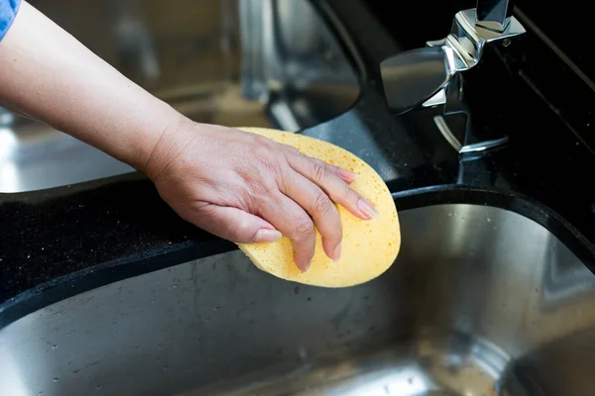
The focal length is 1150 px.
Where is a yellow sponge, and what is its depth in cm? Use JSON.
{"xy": [357, 233], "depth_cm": 82.5}
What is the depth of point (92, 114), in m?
0.761
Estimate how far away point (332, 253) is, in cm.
81.4
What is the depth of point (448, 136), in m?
0.894
